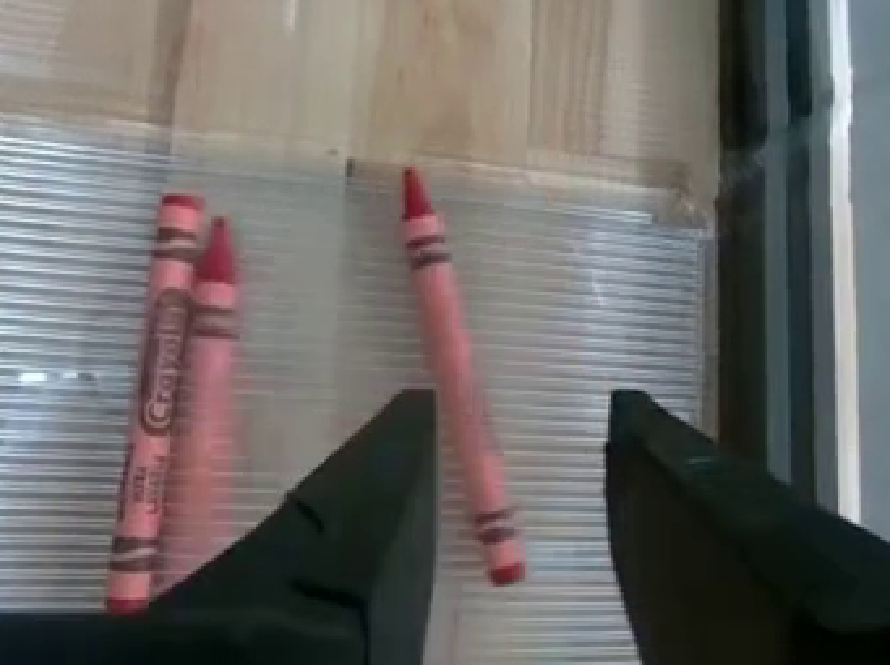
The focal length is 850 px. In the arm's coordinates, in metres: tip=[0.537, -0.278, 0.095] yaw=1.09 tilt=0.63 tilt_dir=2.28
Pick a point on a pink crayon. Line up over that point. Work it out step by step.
Pink crayon: pixel (465, 413)
Where the gripper would land: (400, 455)
Error right in the picture ≈ 0.015 m
Error up in the picture ≈ 0.010 m
Picture right, in the arm's axes = (cos(yaw), sin(yaw)) = (cos(1.09), sin(1.09)) = (0.462, 0.887)
Picture up, in the arm's axes = (-sin(yaw), cos(yaw)) = (-0.887, 0.462)
Move = error right × picture right + error up × picture up = 0.015 × (0.462, 0.887) + 0.010 × (-0.887, 0.462) = (-0.002, 0.018) m
Target = tip + move = (0.537, -0.278) + (-0.002, 0.018) = (0.535, -0.260) m
Length of the move = √((-0.002)² + 0.018²) = 0.018 m
Lined up already (within 0.02 m)? 0.018 < 0.02, so yes
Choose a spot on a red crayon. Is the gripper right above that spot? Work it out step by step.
Red crayon: pixel (134, 556)
Where the gripper would land: (400, 455)
Error right in the picture ≈ -0.054 m
Error up in the picture ≈ -0.022 m
Picture right, in the arm's axes = (cos(yaw), sin(yaw)) = (cos(1.09), sin(1.09)) = (0.462, 0.887)
Picture up, in the arm's axes = (-sin(yaw), cos(yaw)) = (-0.887, 0.462)
Move = error right × picture right + error up × picture up = -0.054 × (0.462, 0.887) + (-0.022) × (-0.887, 0.462) = (-0.005, -0.058) m
Target = tip + move = (0.537, -0.278) + (-0.005, -0.058) = (0.532, -0.336) m
Length of the move = √((-0.005)² + (-0.058)²) = 0.058 m
Lined up (within 0.02 m)? 0.058 ≥ 0.02, so no
